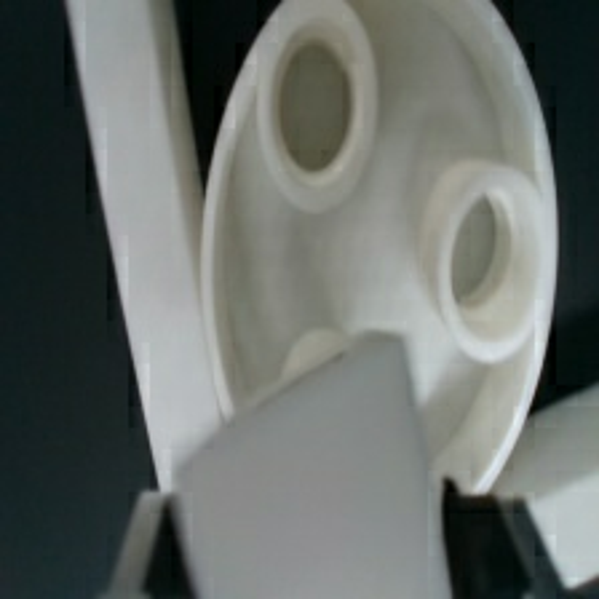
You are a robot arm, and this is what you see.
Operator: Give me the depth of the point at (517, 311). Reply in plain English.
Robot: 12.6cm.
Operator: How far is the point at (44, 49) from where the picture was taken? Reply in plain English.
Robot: 13.7cm, roughly.
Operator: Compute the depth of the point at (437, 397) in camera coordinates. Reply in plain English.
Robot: Approximately 14.7cm.
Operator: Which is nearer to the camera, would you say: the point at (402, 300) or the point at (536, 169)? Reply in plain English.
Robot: Should be the point at (536, 169).
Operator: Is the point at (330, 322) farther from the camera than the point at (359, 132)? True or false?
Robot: true
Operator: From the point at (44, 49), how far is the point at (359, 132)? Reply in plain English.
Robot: About 10.3cm.
